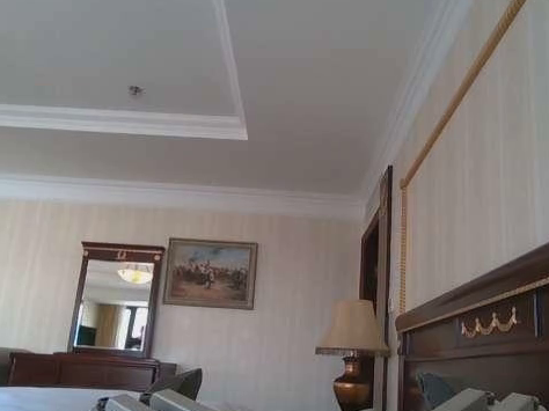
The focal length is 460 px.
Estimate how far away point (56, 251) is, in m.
4.07
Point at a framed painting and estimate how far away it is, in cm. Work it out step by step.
Pixel: (210, 273)
Opposite edges: (167, 270), (255, 276)
Size in the image = √((255 − 167)² + (276 − 270)²) = 88 px
Physical size ≈ 78.0 cm
Distance from the camera = focal length × physical size / size in the image = 460 × 78.0 / 88 = 407.7 cm
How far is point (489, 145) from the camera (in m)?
1.42
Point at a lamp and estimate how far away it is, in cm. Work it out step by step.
Pixel: (354, 337)
Opposite edges: (336, 305), (369, 398)
Size in the image = √((369 − 336)² + (398 − 305)²) = 99 px
Physical size ≈ 55.6 cm
Distance from the camera = focal length × physical size / size in the image = 460 × 55.6 / 99 = 258.3 cm
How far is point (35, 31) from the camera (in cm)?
245.6
